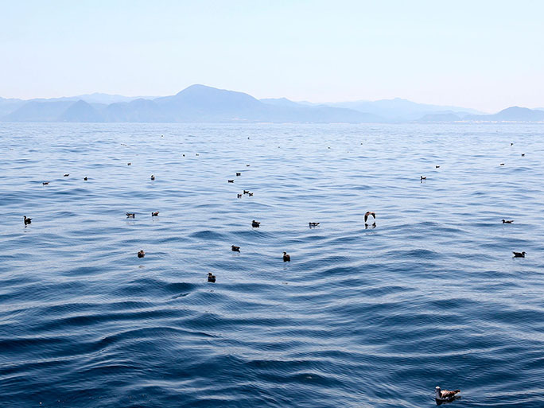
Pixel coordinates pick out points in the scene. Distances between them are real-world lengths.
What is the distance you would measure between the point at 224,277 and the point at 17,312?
7.80 metres

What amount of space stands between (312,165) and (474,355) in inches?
2250

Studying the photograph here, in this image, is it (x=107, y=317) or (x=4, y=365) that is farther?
(x=107, y=317)

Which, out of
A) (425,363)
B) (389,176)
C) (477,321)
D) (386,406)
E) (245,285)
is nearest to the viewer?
(386,406)

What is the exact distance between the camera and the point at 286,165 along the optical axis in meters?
70.5

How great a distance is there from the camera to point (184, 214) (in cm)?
3466

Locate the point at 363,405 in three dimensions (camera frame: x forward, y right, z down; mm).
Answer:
(12111, 2035, 4511)

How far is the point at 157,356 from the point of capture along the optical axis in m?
14.1

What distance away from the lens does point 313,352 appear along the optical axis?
14.6 metres

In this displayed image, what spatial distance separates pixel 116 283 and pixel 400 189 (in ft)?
107

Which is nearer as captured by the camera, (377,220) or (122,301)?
(122,301)

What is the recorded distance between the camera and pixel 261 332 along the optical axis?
52.6ft

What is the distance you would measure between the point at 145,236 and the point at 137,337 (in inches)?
528

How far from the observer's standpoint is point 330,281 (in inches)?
833

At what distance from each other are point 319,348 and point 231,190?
31915 mm

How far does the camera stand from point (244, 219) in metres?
33.3

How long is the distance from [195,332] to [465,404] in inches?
299

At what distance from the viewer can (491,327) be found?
1679cm

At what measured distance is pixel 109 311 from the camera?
17.3 meters

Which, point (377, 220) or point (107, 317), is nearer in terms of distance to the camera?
point (107, 317)

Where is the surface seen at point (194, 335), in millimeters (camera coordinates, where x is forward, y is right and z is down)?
(15601, -2274, 3844)

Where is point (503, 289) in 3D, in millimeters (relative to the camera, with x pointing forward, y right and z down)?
(20392, 8633, 3176)

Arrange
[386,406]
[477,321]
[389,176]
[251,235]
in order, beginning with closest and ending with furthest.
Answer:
1. [386,406]
2. [477,321]
3. [251,235]
4. [389,176]
